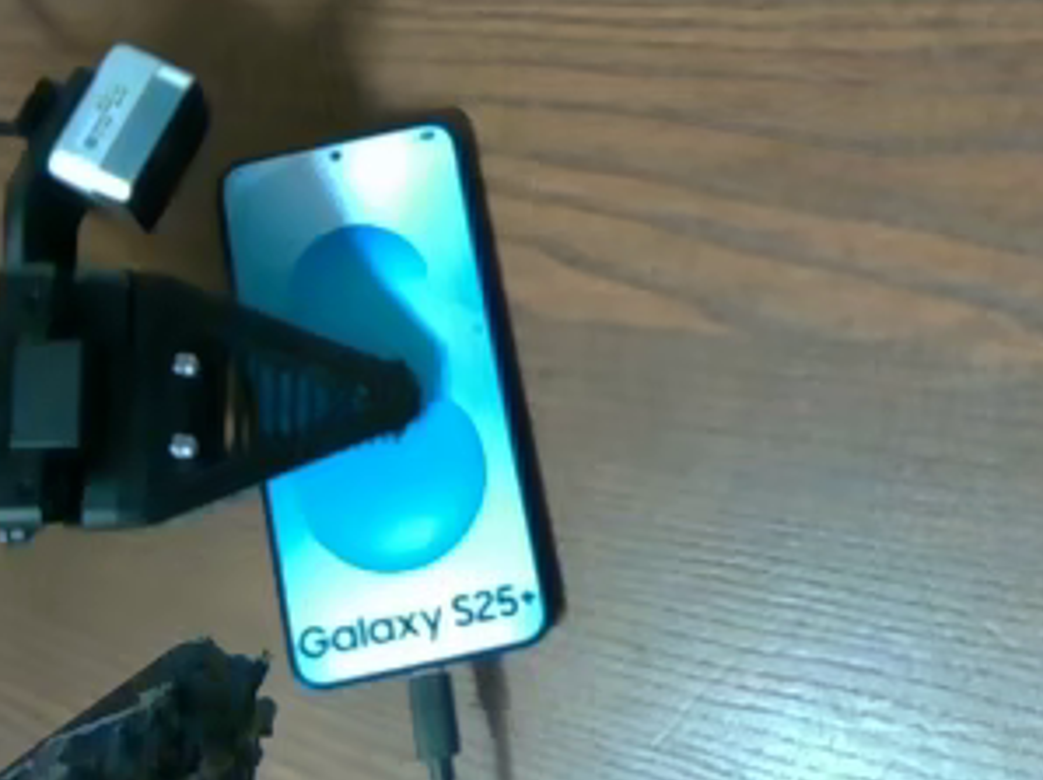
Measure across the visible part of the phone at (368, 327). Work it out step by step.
Real size ≈ 15.9 cm
Edge pixels: (333, 146), (433, 661)
Size in the image = sqrt((433 - 333)^2 + (661 - 146)^2) = 525 px
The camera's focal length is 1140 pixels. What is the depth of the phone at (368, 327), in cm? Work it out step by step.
Distance from the camera = focal length * real size / size in the image = 1140 * 15.9 / 525 = 34.5 cm
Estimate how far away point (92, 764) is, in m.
0.074
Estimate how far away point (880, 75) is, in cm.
29.7
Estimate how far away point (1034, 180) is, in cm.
27.8
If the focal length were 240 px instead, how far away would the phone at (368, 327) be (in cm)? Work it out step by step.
Distance from the camera = focal length * real size / size in the image = 240 * 15.9 / 525 = 7.3 cm
